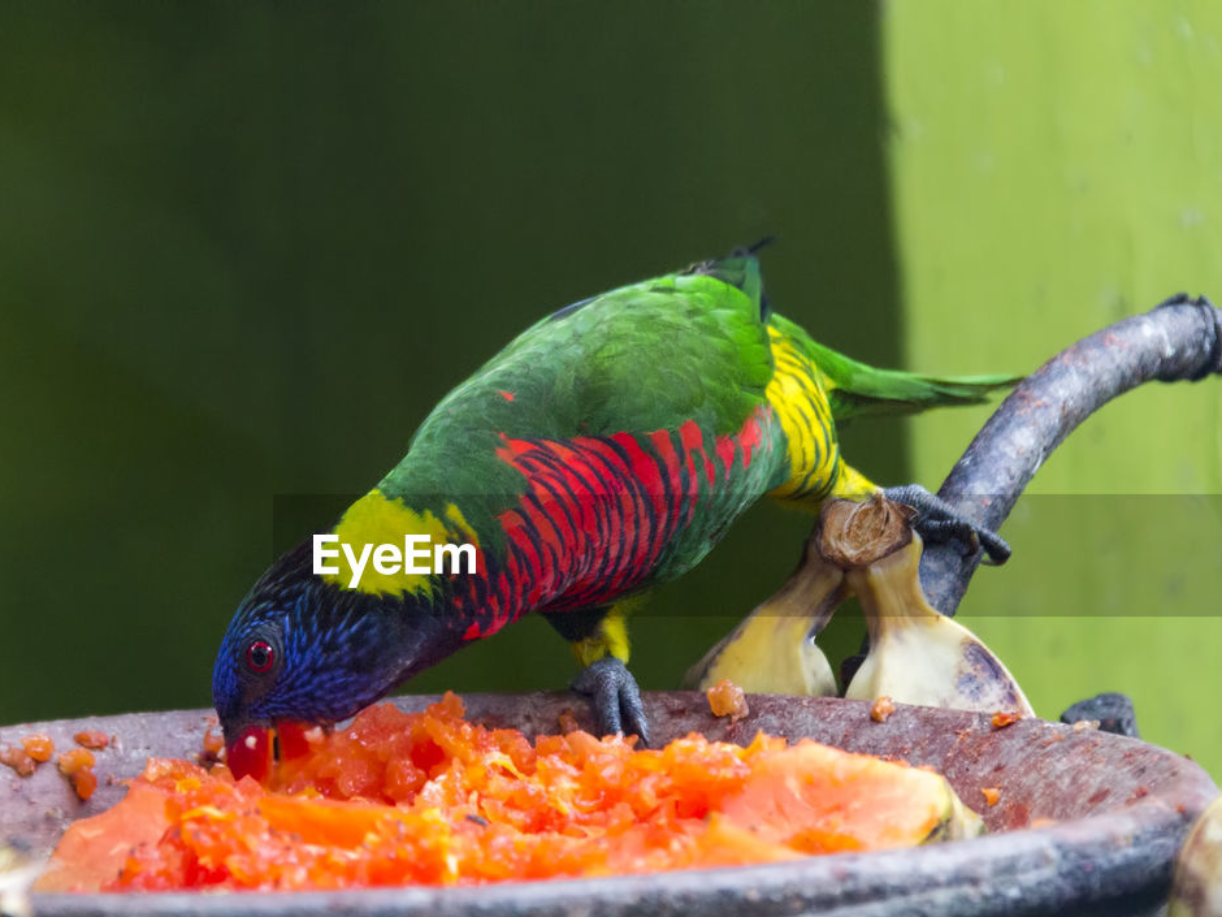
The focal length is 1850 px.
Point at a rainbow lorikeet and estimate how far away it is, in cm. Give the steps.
Pixel: (564, 496)
Edge pixels: (219, 682), (1004, 381)
Span in the image = √((1004 − 219)² + (682 − 381)²) = 841 px
True span ≈ 22.5 cm
Distance = focal length × true span / span in the image = 1850 × 22.5 / 841 = 49.5 cm
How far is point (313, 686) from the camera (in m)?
0.46
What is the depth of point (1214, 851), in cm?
29.6
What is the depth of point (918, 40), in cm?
68.9
